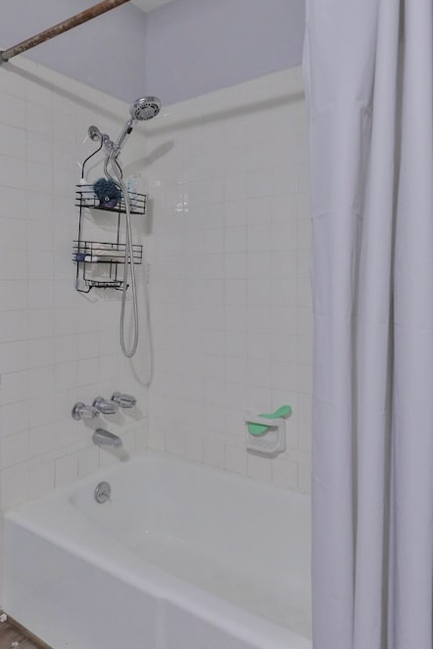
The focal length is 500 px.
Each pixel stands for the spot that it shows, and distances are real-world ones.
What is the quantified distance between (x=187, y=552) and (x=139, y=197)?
1.53 meters

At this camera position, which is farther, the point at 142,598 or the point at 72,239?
the point at 72,239

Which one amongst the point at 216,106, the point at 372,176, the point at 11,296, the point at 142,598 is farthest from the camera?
the point at 216,106

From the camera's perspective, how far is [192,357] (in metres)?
2.24

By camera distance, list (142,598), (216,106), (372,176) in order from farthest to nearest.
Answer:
1. (216,106)
2. (142,598)
3. (372,176)

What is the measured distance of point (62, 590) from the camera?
5.22 ft

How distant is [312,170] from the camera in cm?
102

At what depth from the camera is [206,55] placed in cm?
210

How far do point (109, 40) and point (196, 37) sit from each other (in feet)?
1.27

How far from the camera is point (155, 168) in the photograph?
229 centimetres

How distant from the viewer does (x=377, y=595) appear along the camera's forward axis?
0.95 m

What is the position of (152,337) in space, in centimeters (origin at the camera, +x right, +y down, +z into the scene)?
(-30, 6, 234)

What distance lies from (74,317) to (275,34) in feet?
4.54

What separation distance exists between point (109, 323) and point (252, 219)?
2.49 feet

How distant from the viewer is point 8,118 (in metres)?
1.71

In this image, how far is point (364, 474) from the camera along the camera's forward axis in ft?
3.11

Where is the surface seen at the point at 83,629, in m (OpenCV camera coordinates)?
(-0.39, 0.90, 1.54)

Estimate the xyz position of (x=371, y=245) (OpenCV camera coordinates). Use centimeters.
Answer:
(29, -15, 92)

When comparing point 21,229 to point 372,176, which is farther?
point 21,229

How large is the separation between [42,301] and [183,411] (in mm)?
817

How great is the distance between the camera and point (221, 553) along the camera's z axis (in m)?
2.09

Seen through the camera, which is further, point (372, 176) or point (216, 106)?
point (216, 106)

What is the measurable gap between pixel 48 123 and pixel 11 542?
1.52 m
